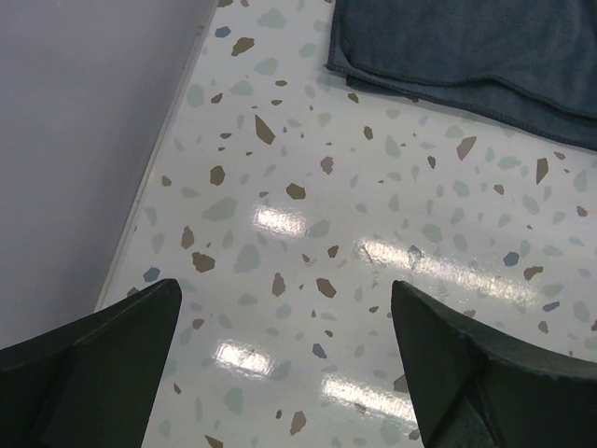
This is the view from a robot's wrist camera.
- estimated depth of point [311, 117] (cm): 34.9
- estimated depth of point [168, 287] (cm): 13.3
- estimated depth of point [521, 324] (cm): 32.2
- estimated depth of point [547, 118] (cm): 33.8
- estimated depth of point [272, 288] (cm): 32.7
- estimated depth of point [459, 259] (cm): 33.0
